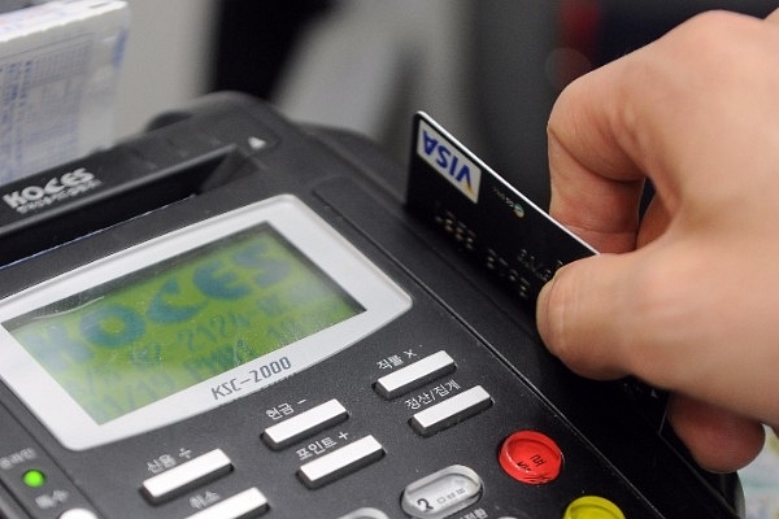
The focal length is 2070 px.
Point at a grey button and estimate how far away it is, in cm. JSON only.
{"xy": [187, 476], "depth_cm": 36.2}
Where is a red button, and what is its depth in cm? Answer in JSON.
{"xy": [530, 457], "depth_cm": 37.8}
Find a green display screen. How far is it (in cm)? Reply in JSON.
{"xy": [181, 322], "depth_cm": 39.6}
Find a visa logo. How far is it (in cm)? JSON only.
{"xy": [448, 161], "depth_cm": 41.2}
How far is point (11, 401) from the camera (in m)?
0.37
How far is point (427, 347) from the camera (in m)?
0.39
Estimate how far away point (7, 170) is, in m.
0.43
